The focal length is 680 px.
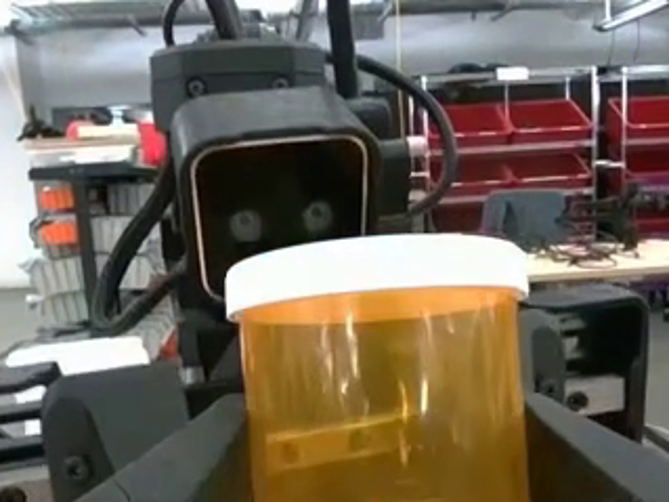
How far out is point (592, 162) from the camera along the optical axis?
4.36 metres

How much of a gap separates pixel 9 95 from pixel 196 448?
5.46m

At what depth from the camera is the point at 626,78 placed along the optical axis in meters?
4.56

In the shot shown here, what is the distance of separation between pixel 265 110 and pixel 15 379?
0.09 m

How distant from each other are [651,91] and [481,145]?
4.212ft

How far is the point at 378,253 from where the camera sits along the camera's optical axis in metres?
0.09

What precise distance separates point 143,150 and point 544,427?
270.2 centimetres

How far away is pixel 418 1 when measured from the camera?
497.3cm

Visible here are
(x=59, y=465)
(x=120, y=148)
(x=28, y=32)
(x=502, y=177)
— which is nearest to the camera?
(x=59, y=465)

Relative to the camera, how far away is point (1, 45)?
4.91 m

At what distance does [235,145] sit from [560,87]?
480.1 cm

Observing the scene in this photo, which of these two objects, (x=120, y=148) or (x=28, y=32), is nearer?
(x=120, y=148)

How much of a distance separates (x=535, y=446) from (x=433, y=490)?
0.76 inches

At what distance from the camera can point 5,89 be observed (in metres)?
4.89

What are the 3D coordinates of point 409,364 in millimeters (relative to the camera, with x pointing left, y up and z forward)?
(-9, -14, 83)

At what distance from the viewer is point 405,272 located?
84 mm

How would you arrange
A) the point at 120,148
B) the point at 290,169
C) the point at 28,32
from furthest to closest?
1. the point at 28,32
2. the point at 120,148
3. the point at 290,169

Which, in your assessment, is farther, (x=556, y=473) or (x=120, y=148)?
(x=120, y=148)

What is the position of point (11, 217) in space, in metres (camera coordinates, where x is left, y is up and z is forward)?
(2.343, 0.240, 4.865)

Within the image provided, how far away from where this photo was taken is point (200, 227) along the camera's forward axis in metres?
0.17

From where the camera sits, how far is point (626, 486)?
0.236 ft

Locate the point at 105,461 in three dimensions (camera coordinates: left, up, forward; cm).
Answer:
(4.6, -4.2, 13.2)

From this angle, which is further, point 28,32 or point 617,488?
point 28,32
